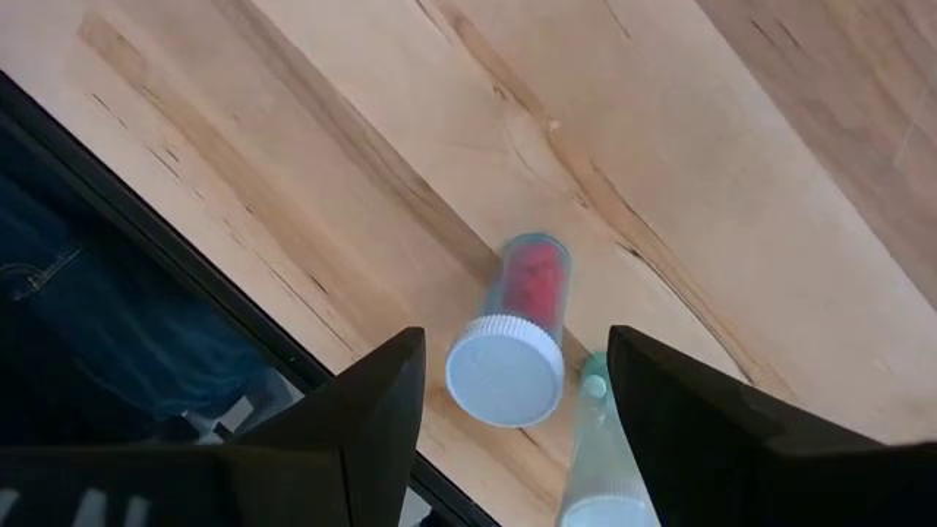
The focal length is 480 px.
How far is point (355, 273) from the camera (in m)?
0.175
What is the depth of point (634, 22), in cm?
11.7
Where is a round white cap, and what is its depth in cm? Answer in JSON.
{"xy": [505, 357], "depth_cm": 11.5}
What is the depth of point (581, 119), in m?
0.129
